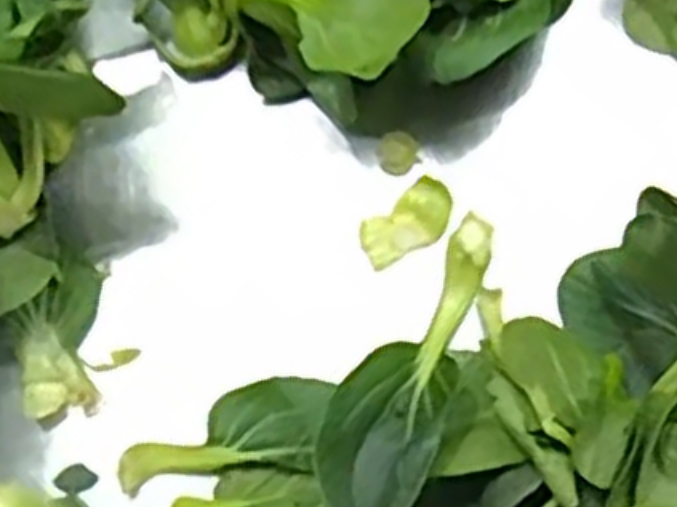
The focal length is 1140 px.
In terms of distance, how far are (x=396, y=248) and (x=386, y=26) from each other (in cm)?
9.2

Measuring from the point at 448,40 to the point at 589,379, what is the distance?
14.3 cm

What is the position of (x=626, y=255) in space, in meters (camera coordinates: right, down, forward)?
(0.112, 0.001, 0.443)

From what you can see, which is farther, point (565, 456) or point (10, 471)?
point (10, 471)

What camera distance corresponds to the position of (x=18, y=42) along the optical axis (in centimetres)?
36.1

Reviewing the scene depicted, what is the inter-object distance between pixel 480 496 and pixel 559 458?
0.03m

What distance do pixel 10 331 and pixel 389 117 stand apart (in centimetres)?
17.7

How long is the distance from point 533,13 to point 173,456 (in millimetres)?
225

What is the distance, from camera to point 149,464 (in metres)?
0.44

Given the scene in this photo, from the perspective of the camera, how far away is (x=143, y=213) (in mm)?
477

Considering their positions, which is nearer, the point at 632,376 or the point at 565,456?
the point at 565,456

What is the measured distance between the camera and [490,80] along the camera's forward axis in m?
0.47

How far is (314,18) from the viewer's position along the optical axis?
17.64 inches

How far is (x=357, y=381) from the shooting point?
1.456ft

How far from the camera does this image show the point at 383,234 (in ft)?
1.56

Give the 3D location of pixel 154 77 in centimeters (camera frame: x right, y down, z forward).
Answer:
(-7.9, -7.5, 49.4)

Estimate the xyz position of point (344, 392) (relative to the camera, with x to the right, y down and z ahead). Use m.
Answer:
(0.002, 0.054, 0.440)

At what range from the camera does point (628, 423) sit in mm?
419

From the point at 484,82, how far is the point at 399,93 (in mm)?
35

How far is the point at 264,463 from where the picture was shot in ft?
1.44
